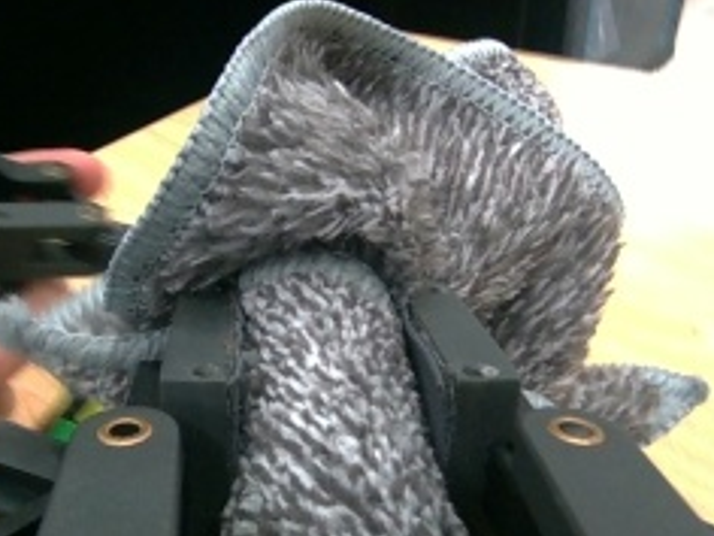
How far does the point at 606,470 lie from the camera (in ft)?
0.224

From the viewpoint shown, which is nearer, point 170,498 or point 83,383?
point 170,498

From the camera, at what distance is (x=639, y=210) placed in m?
0.381

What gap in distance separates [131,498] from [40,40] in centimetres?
102.4

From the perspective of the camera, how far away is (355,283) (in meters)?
0.095

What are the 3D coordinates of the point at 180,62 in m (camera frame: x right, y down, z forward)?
(-0.311, -0.361, 1.131)

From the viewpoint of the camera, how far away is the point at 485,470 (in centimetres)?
8.0

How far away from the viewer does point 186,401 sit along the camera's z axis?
2.83 inches

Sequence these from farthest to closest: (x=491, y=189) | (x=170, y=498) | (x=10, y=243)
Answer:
1. (x=10, y=243)
2. (x=491, y=189)
3. (x=170, y=498)

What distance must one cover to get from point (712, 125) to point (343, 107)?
415 millimetres

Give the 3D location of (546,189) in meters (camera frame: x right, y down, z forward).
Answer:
(0.033, -0.014, 0.123)

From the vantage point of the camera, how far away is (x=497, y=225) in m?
0.118

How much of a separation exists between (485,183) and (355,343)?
0.045m

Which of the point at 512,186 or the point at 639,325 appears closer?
the point at 512,186

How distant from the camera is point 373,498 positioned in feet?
0.242

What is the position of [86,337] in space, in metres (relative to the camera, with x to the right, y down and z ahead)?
(-0.045, 0.012, 0.105)

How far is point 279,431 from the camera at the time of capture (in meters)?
0.077

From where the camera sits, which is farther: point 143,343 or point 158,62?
point 158,62

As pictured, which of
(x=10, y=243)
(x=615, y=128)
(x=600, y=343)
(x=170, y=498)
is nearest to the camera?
(x=170, y=498)

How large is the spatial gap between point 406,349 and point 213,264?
0.030 metres

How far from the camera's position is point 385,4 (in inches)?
56.69

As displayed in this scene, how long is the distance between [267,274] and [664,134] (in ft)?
1.353

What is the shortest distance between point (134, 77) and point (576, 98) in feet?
2.601
